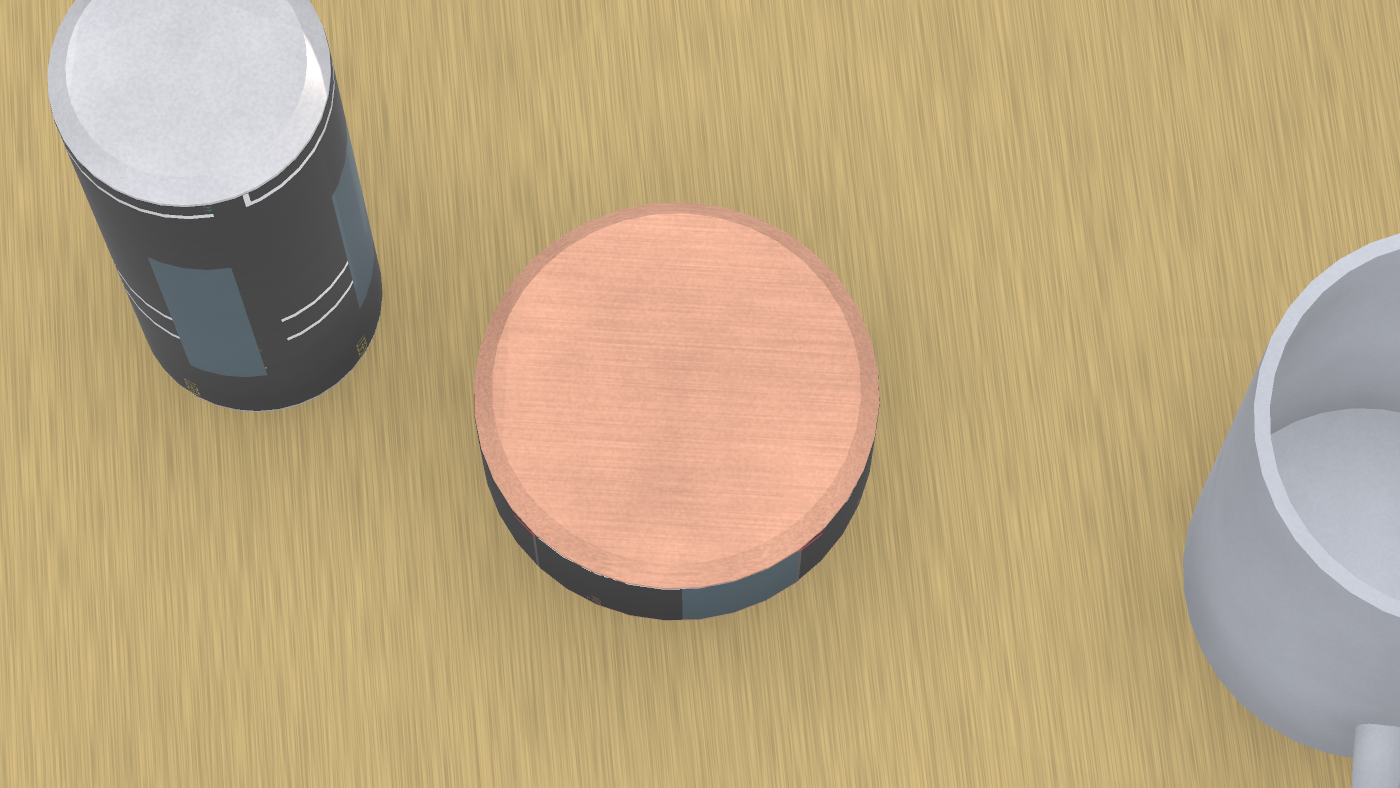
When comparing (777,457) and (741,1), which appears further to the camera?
(741,1)

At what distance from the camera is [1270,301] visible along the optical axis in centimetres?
83.8

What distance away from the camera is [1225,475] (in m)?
0.755

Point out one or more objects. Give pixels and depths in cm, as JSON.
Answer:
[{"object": "can", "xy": [676, 410], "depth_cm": 79.4}]

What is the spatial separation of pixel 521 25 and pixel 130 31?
161mm

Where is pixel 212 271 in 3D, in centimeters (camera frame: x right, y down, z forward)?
(-9.5, -2.4, 74.0)

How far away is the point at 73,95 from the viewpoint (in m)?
0.708

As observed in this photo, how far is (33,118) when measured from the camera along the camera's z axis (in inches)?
33.51

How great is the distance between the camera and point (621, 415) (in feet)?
2.602

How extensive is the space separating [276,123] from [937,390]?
0.614 feet

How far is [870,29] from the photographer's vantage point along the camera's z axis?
0.858 m

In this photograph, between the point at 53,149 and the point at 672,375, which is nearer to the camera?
the point at 672,375

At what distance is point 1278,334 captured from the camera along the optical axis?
0.721 m

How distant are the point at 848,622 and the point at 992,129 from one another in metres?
0.118

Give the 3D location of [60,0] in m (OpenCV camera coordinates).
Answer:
(-0.144, -0.089, 0.860)

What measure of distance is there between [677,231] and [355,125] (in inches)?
3.49

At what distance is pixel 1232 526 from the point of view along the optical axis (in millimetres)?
751
